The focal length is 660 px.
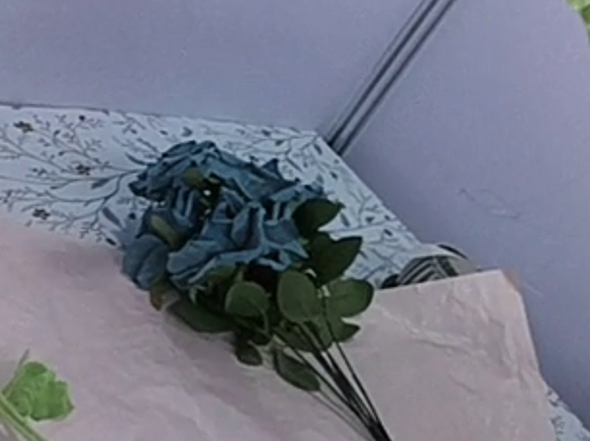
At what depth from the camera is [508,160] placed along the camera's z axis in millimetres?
873

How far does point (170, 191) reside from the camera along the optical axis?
0.511 meters

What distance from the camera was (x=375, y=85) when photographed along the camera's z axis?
0.975m

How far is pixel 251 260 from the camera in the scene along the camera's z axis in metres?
0.511

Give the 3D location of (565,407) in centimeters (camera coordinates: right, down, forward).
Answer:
(34.2, 23.4, 75.9)

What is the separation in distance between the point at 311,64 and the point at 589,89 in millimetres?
371

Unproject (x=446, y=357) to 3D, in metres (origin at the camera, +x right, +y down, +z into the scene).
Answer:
(0.147, 0.133, 0.619)

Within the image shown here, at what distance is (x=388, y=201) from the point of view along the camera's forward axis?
0.999 m

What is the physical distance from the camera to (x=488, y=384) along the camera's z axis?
2.002ft

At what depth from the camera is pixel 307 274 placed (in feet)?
1.753

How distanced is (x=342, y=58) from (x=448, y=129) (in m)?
0.185

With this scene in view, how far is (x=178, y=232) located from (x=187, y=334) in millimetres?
79

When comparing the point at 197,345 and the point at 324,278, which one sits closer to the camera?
the point at 197,345

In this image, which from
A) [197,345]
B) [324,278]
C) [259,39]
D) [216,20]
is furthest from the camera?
[259,39]

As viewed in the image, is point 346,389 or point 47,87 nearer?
point 346,389

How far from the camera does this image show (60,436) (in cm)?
36.8

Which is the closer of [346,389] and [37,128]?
[346,389]

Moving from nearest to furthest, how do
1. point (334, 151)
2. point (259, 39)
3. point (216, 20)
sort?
point (216, 20)
point (259, 39)
point (334, 151)

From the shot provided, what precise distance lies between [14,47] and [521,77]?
2.105ft

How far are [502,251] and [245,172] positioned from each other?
1.550 feet

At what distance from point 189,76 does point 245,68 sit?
0.083m

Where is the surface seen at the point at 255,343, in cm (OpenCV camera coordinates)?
(-3.3, 10.1, 53.3)

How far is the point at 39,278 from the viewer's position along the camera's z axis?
45.9cm
